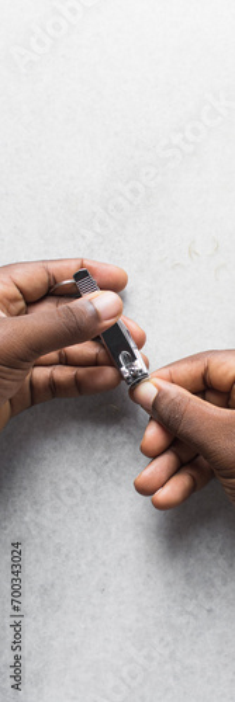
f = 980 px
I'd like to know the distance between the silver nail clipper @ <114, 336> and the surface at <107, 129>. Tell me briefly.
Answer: As the crow flies, the silver nail clipper @ <114, 336> to the surface at <107, 129> is 14.9 cm.
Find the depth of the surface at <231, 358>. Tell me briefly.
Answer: The z-distance from the camera to the surface at <231, 358> is 60.5 cm.
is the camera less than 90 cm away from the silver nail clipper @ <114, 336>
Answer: yes
